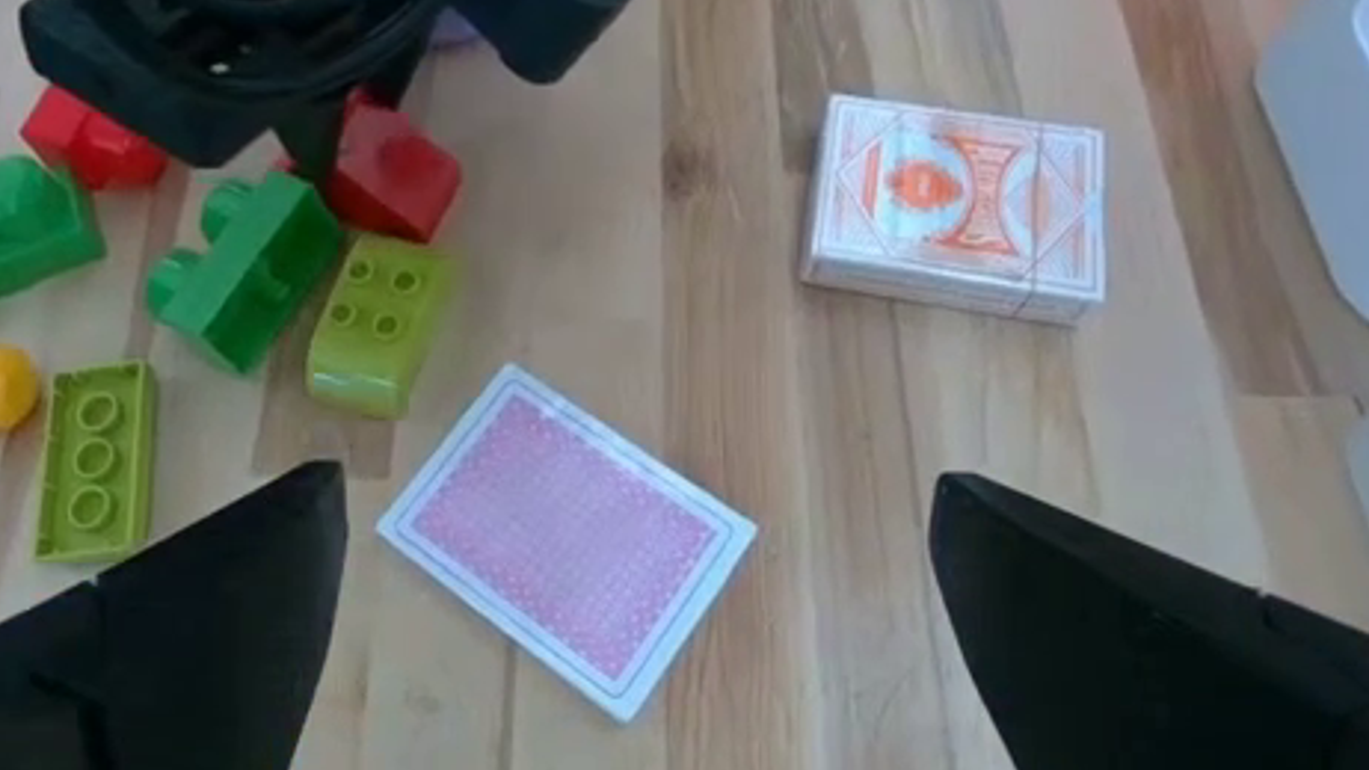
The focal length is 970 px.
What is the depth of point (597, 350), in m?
0.32
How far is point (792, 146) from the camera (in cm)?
35.1
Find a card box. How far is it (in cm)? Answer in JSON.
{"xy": [958, 205], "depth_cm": 31.3}
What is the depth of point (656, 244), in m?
0.34
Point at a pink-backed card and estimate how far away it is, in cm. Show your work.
Pixel: (567, 531)
Edge pixels: (446, 437), (694, 629)
Apparent size = sqrt((694 - 446)**2 + (629 - 437)**2) = 314 px
Real size ~ 9.1 cm
Distance = focal length * real size / apparent size = 970 * 9.1 / 314 = 28.1 cm
